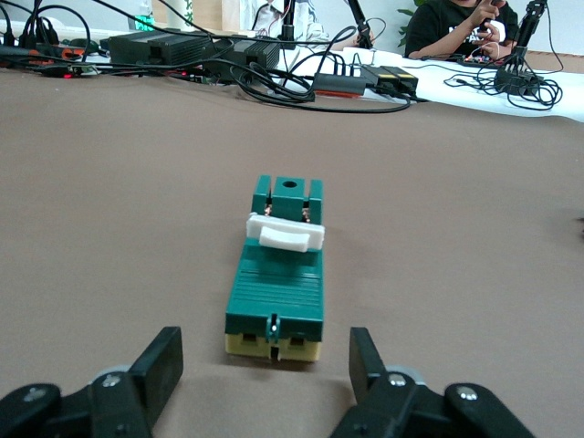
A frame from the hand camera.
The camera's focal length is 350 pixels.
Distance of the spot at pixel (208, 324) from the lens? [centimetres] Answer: The spot at pixel (208, 324) sits about 18.2 centimetres away.
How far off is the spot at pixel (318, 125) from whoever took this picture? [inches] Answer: It's about 18.4 inches away.
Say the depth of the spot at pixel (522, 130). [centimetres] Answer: It's 52.5 centimetres away.
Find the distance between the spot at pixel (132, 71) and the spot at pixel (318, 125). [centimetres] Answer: It comes to 38.0 centimetres.
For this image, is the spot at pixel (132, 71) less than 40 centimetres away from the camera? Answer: no
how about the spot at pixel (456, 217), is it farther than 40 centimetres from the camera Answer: no
